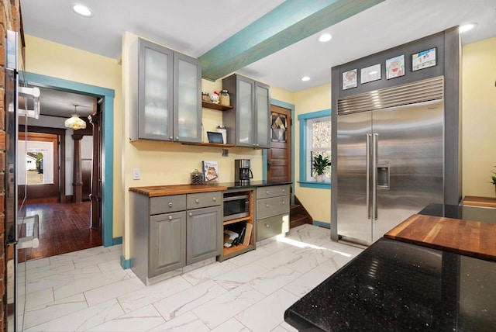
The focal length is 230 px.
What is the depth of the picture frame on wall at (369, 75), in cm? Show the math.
Edge pixels: (360, 76), (380, 71)
Actual size ≈ 29.6 cm
Size in pixels = √((380 − 360)² + (76 − 71)²) = 21 px
Depth = focal length × actual size / size in pixels = 230 × 29.6 / 21 = 324.2 cm
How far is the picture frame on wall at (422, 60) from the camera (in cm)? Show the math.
Edge pixels: (411, 62), (436, 56)
Actual size ≈ 30.7 cm
Size in pixels = √((436 − 411)² + (62 − 56)²) = 26 px
Depth = focal length × actual size / size in pixels = 230 × 30.7 / 26 = 271.6 cm
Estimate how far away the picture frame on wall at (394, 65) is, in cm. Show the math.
Edge pixels: (403, 54), (386, 79)
Actual size ≈ 38.2 cm
Size in pixels = √((403 − 386)² + (79 − 54)²) = 30 px
Depth = focal length × actual size / size in pixels = 230 × 38.2 / 30 = 292.9 cm
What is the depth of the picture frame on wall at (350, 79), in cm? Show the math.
Edge pixels: (349, 70), (349, 89)
Actual size ≈ 27.3 cm
Size in pixels = 89 − 70 = 19 px
Depth = focal length × actual size / size in pixels = 230 × 27.3 / 19 = 330.5 cm
